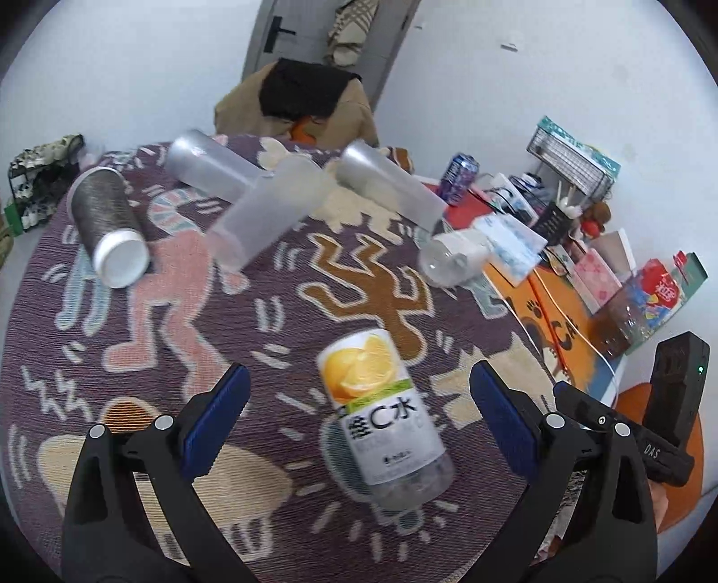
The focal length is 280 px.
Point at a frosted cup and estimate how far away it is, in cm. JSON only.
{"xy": [365, 171], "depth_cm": 42.2}
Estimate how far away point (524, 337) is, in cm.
34.0
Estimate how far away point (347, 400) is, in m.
0.176
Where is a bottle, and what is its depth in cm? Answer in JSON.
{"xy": [452, 258], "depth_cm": 32.0}
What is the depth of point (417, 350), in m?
0.283
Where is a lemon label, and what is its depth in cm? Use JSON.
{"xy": [392, 436], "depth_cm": 15.7}
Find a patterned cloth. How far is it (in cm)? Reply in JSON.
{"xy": [282, 440], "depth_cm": 18.4}
